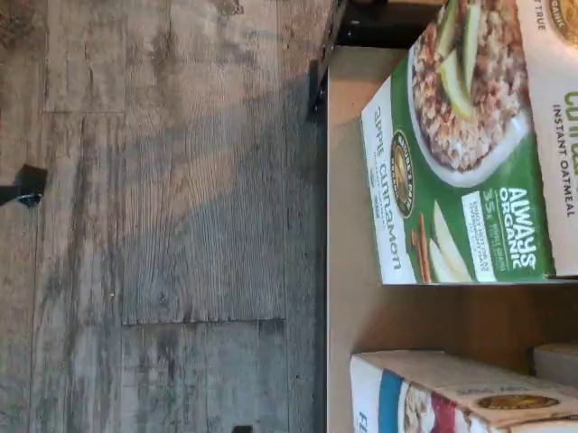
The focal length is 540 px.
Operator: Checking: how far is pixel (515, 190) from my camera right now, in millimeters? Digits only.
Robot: 193
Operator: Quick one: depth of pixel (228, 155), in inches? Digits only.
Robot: 18.4
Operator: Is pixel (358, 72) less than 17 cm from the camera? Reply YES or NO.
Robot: NO
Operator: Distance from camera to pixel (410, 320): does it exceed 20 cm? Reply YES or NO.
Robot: YES
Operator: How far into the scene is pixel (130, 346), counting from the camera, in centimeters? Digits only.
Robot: 44.0
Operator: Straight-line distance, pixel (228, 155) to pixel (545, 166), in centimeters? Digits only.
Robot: 31.6
